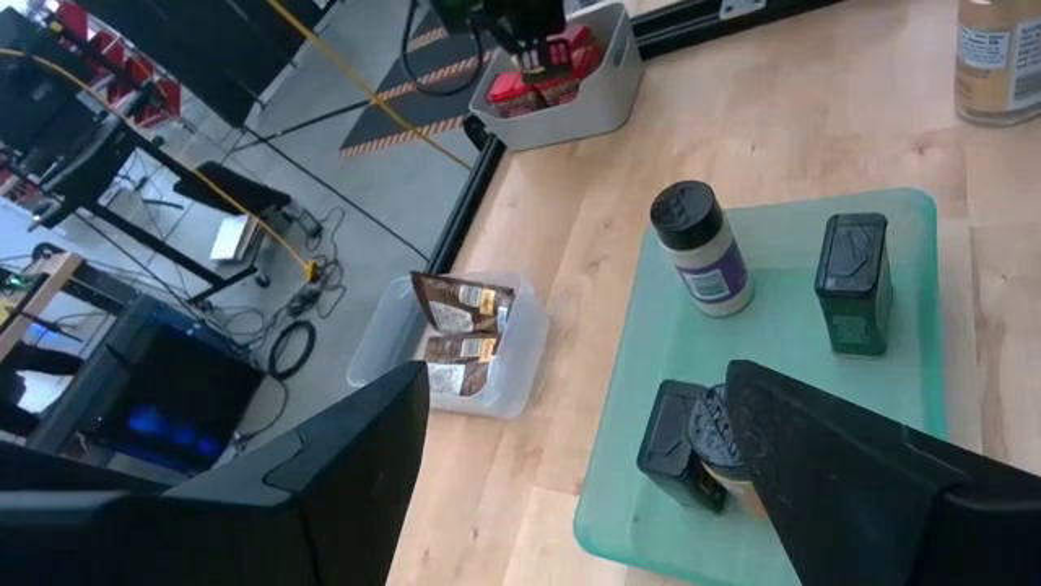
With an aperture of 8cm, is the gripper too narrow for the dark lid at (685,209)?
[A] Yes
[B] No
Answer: B
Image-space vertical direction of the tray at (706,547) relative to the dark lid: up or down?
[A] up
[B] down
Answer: B
